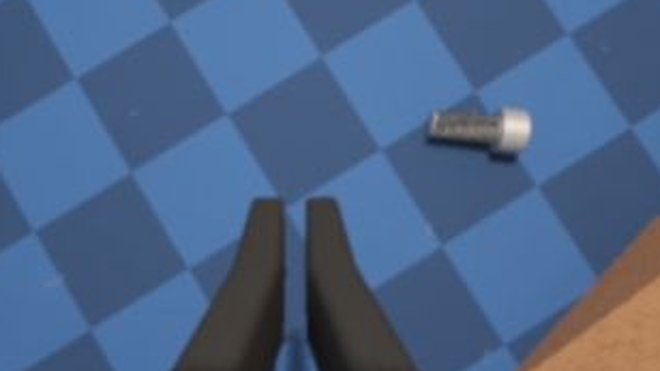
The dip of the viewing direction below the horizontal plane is 85 deg.
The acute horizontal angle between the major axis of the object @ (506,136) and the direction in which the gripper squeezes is 6 deg.
